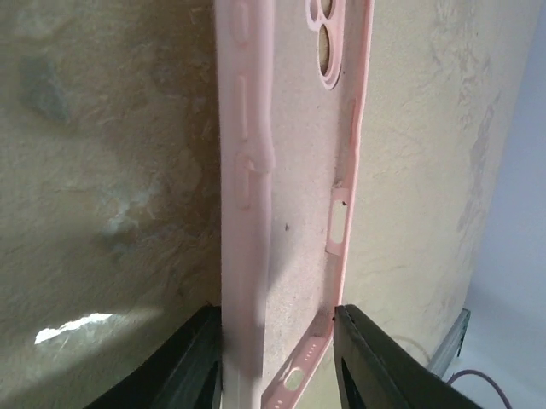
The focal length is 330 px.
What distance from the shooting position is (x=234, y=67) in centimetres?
7.4

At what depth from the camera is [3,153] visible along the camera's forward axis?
0.056 meters

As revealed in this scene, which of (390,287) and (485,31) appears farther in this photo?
(485,31)

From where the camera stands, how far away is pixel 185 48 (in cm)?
7.6

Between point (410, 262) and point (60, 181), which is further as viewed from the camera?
point (410, 262)

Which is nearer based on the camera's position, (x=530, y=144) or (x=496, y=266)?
(x=530, y=144)

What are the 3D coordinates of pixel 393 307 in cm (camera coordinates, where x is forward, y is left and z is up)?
(25.6, -9.2, -7.8)

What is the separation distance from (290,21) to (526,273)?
2.243 ft

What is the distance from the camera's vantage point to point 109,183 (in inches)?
2.78

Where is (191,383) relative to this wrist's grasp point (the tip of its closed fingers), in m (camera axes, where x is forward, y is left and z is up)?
(-0.026, 0.019, -0.004)

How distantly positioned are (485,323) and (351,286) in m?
0.631

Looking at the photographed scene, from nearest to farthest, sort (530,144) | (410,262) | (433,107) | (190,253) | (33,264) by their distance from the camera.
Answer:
(33,264)
(190,253)
(433,107)
(410,262)
(530,144)

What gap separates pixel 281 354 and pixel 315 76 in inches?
4.06

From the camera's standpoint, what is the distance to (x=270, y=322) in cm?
11.7

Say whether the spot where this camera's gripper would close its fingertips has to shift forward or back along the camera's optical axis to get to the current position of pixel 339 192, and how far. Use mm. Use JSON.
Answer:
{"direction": "forward", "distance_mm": 47}

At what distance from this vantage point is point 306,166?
0.117m

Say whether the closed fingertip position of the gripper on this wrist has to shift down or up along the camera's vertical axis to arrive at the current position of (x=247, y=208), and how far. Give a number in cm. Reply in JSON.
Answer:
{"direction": "up", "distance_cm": 3.3}

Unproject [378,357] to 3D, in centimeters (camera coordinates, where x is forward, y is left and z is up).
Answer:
(6.3, -2.0, -2.9)

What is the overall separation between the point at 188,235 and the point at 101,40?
0.049m

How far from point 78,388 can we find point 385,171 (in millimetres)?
161

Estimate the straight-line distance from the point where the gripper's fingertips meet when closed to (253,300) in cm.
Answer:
1.4

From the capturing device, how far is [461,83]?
25.3 centimetres

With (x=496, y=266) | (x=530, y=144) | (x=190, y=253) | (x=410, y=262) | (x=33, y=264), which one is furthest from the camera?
(x=496, y=266)

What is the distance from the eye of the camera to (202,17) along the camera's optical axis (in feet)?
0.256

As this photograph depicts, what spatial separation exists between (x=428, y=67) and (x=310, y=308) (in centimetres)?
15.5

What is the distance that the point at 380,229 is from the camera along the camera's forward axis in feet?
0.642

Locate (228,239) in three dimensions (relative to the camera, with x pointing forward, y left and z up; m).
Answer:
(0.085, 0.012, -0.008)
